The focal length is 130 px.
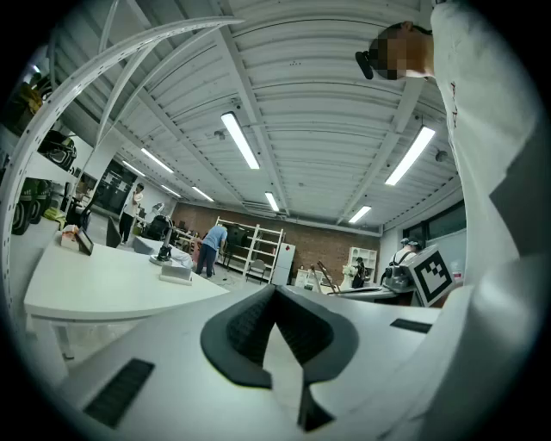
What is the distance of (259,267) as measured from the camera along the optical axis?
3899mm

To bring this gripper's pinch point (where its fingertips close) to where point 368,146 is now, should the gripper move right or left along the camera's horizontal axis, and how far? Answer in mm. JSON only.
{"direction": "right", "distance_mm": 1503}

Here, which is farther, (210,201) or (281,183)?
(210,201)

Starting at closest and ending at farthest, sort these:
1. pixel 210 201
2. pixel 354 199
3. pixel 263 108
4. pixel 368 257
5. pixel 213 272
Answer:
pixel 263 108 → pixel 354 199 → pixel 213 272 → pixel 368 257 → pixel 210 201

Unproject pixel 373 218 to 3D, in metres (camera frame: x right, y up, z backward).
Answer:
(3.406, 0.034, -3.828)

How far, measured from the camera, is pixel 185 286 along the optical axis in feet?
1.696

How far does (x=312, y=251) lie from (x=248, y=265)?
2354mm

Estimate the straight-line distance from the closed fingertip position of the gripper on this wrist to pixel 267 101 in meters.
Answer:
2.159

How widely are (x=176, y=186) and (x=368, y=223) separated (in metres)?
7.976

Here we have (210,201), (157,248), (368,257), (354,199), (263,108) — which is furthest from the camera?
(210,201)

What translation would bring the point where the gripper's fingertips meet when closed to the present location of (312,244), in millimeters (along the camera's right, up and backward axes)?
(1395, -866, -4524)

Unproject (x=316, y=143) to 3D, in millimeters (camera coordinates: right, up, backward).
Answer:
(715, 1285, -1954)

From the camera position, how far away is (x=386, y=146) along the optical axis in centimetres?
140.0

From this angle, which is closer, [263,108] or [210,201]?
[263,108]

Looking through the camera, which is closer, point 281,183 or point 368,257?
point 281,183

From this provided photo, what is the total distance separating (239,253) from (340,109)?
192.32 inches

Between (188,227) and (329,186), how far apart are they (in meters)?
5.759

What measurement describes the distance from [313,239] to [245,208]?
2937 mm

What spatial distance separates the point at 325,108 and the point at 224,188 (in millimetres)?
4113

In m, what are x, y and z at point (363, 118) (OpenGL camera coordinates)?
(1.208, 1.363, -1.276)

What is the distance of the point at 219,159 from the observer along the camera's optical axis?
3028 millimetres

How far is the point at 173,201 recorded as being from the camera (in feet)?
16.190

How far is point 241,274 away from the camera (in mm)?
4343

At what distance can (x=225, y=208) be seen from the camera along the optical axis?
5.391 metres

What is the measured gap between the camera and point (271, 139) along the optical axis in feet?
6.874

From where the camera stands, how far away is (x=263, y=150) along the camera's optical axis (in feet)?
7.007

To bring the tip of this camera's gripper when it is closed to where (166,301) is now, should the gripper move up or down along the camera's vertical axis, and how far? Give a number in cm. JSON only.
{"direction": "down", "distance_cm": 23.5}
